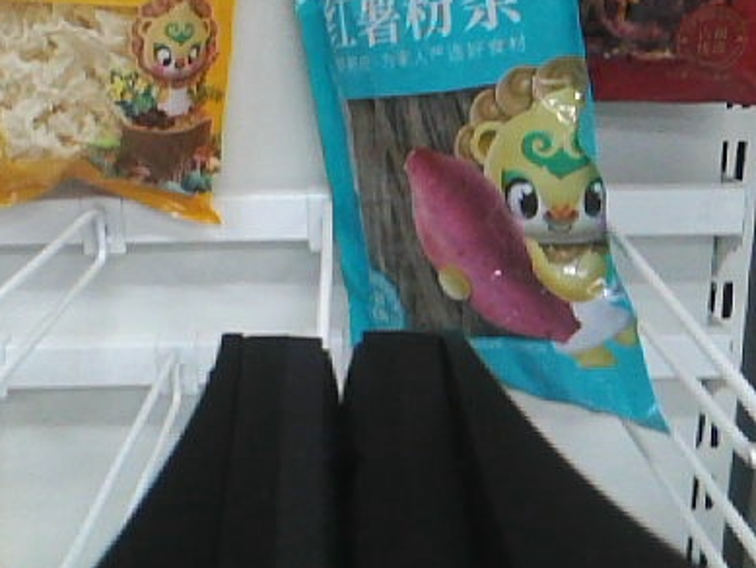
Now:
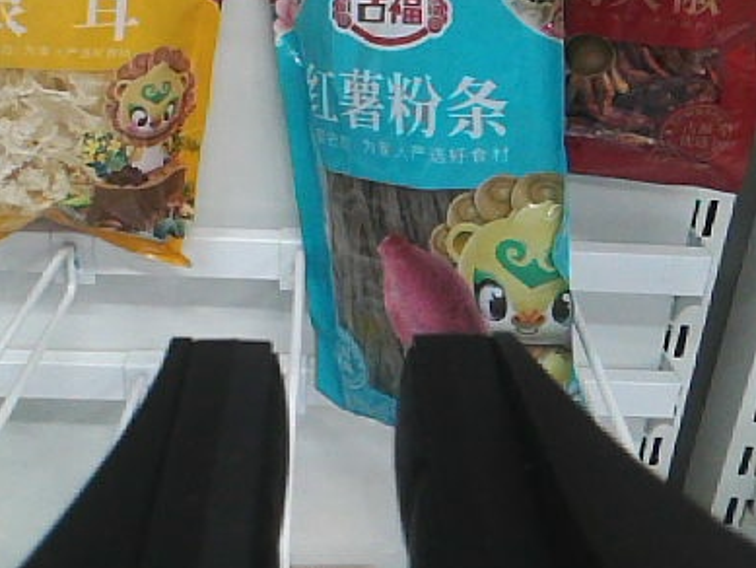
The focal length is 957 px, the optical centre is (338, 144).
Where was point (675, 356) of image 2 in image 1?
[723, 318]
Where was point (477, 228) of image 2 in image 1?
[500, 126]
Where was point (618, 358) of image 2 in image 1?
[664, 318]
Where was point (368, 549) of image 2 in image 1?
hidden
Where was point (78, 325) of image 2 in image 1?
[109, 301]
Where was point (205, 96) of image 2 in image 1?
[226, 46]
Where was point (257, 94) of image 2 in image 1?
[278, 48]
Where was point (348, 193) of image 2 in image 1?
[371, 120]
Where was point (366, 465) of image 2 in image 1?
hidden
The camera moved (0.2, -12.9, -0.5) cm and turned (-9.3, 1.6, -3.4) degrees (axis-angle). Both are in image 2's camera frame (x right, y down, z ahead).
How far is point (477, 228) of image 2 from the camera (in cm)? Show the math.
Same point in image 1: (500, 126)
Lens distortion: small
With the camera's turn undone = (500, 126) rotated by (9.3, -1.6, 3.4) degrees = (480, -22)
Shift in y = -22 - 228 = -250 px
Pixels from centre = -22 - 144 = -166 px
Depth = (focal length × move down - pixels from centre × move ahead) / shift = (957 × (-12.9) - (-166) × (-0.5)) / (-250) = (-12345.3 - 83) / (-250) = -12428.3 / (-250) = 49.7 cm
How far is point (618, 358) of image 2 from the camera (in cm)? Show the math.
Same point in image 1: (664, 318)
Lens distortion: small
With the camera's turn undone = (664, 318) rotated by (9.3, -1.6, 3.4) degrees = (623, 178)
Shift in y = 178 - 358 = -180 px
Pixels from centre = 178 - 144 = 34 px
Depth = (focal length × move down - pixels from centre × move ahead) / shift = (957 × (-12.9) - 34 × (-0.5)) / (-180) = (-12345.3 - (-17)) / (-180) = -12328.3 / (-180) = 68.5 cm
